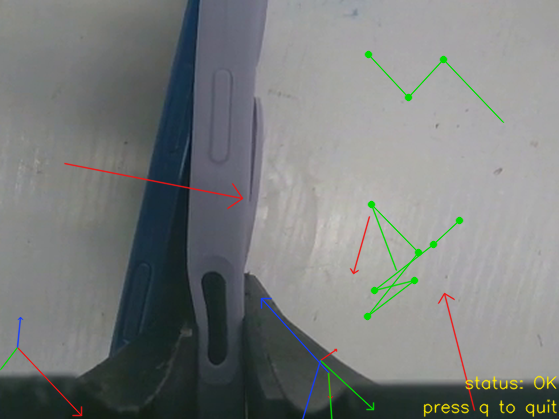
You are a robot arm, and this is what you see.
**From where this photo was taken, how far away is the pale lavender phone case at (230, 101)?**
Approx. 102 millimetres.

